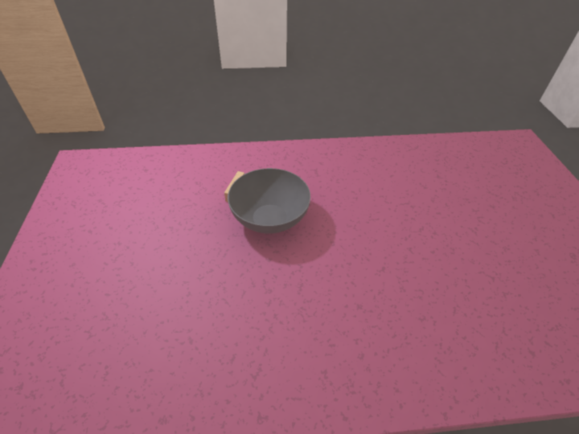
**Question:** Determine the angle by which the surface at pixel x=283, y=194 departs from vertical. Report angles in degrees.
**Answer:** 47

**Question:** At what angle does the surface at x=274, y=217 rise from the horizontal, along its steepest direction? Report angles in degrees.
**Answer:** 0

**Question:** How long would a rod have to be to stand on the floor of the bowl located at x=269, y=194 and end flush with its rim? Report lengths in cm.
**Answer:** 7

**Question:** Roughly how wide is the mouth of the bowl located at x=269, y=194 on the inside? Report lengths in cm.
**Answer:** 19

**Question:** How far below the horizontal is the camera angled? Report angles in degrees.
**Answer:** 47

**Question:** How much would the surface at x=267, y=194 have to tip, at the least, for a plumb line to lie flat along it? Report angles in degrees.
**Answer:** 50

